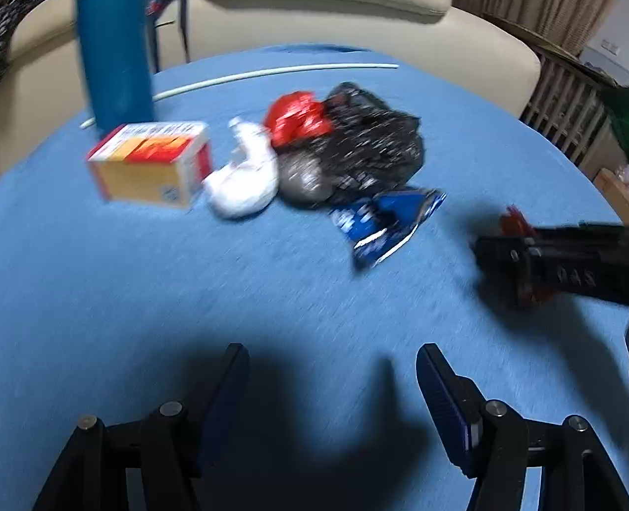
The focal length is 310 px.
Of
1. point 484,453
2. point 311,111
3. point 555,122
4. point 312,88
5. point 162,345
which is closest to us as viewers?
point 484,453

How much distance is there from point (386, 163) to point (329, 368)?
0.129 metres

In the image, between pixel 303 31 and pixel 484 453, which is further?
pixel 303 31

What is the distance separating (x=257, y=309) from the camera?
0.156m

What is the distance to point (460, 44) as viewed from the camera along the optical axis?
0.519m

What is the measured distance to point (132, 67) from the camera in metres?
0.185

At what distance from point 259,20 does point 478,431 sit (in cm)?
67.5

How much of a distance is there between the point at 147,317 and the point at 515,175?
0.381 meters

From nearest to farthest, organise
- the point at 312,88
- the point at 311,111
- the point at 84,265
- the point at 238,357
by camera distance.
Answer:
the point at 238,357 → the point at 84,265 → the point at 311,111 → the point at 312,88

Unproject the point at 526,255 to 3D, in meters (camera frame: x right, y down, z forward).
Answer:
(0.114, -0.001, 0.136)

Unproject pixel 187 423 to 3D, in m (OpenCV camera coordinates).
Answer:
(-0.034, 0.044, 0.067)

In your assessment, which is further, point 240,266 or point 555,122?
point 555,122

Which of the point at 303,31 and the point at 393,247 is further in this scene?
the point at 303,31

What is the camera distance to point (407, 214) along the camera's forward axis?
6.64 inches

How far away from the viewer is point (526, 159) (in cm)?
33.7

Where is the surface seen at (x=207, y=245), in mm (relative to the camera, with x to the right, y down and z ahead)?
(-66, -7, 180)

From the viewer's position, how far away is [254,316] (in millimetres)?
153

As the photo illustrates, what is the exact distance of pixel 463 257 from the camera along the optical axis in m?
0.196

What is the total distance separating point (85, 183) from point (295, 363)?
239 mm

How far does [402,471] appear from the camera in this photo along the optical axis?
0.356ft

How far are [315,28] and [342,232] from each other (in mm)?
539

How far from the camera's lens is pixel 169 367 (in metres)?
0.130

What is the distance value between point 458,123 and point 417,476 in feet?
1.362
